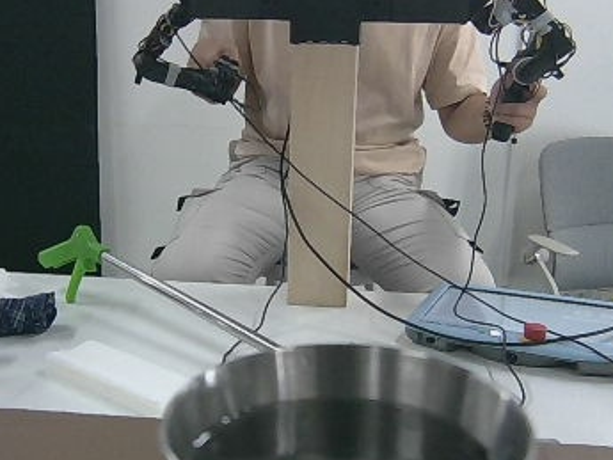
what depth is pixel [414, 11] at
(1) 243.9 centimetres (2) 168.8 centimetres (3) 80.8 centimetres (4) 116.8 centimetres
4

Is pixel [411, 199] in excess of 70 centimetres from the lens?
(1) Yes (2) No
1

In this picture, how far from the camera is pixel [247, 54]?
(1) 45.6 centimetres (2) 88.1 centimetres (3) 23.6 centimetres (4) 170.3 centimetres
4

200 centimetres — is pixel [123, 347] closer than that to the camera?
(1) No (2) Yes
2

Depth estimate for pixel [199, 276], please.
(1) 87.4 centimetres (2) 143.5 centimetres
2

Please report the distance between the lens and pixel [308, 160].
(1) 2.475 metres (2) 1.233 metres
2

